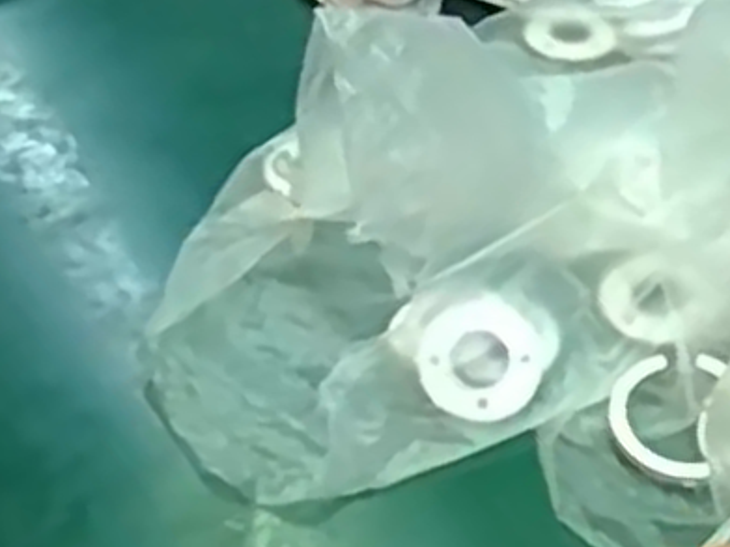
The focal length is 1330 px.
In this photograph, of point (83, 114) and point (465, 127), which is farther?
point (83, 114)

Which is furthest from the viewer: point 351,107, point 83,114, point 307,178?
point 83,114

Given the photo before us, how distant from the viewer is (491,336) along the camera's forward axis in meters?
0.49

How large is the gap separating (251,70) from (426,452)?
0.25m

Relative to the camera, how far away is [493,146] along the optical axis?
48.4 cm

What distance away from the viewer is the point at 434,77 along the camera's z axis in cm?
46.3

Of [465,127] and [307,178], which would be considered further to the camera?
[307,178]

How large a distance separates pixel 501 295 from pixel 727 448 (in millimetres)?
99

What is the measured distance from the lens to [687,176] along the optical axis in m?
0.51

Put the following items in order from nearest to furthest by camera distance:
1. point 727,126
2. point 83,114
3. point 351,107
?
point 351,107 < point 727,126 < point 83,114

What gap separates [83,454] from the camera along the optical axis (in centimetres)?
46.6

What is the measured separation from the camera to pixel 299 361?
0.50 m

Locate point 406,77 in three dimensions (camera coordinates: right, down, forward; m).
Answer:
(0.014, -0.068, 0.456)

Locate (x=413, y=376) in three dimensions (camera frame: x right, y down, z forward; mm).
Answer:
(17, 36, 471)

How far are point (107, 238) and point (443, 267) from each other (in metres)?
0.16

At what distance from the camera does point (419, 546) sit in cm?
44.0

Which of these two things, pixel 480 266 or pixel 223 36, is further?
pixel 223 36

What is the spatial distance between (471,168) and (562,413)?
0.302 feet

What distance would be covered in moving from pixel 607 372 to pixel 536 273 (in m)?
0.05

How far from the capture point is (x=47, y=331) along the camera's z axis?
513 mm

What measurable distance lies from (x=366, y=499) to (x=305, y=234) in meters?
0.13

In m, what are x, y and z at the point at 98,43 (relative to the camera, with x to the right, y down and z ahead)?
(-0.138, -0.118, 0.681)

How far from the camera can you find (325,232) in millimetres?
542
